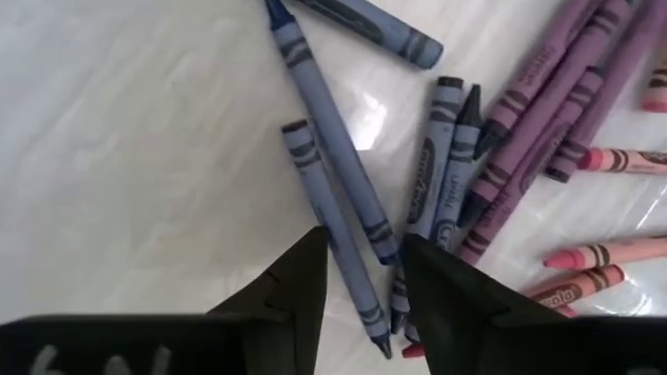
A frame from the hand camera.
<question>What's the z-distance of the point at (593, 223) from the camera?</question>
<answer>13.7cm</answer>
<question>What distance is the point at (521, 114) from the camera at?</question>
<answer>12.1cm</answer>
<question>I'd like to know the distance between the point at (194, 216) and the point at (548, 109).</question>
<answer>12.6cm</answer>
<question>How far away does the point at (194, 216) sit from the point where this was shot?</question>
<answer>10.4cm</answer>
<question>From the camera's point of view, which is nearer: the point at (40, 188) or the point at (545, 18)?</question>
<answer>the point at (40, 188)</answer>
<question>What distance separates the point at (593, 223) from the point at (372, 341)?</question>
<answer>10.3cm</answer>
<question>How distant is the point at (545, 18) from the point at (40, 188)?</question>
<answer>17.7cm</answer>
